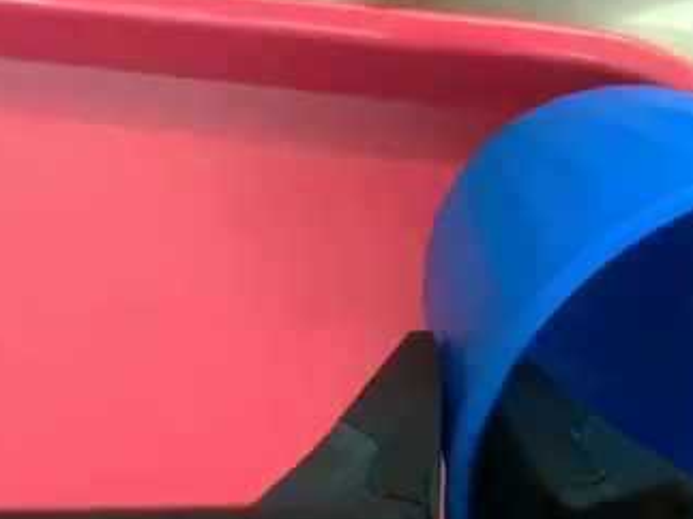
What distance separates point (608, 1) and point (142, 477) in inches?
7.86

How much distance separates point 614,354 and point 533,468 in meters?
0.095

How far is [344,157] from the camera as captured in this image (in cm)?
19.2

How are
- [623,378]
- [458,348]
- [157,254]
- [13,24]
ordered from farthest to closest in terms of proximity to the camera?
[157,254], [13,24], [623,378], [458,348]

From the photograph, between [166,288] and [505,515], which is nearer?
[505,515]

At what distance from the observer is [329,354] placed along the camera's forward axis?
0.685ft

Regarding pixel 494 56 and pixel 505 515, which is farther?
pixel 494 56

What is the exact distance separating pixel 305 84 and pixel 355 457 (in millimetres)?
138

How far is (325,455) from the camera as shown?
0.066m

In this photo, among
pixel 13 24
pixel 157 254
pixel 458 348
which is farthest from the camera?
pixel 157 254

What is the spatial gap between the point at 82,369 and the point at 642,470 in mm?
196

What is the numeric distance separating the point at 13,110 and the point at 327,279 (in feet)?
0.338

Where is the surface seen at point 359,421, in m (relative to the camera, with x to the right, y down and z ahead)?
(0.001, 0.017, 0.073)

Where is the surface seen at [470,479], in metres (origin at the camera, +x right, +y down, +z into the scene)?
(0.014, 0.025, 0.079)

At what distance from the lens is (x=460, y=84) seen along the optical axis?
0.572 ft

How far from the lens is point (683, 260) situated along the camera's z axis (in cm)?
15.4

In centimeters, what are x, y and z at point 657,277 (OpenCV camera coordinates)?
(7.1, 0.4, 15.4)

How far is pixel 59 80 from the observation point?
198 mm

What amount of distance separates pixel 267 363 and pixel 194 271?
0.116 feet

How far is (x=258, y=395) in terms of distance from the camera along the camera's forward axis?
216 millimetres

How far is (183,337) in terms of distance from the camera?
0.704 feet

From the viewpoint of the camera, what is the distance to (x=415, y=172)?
19.0cm
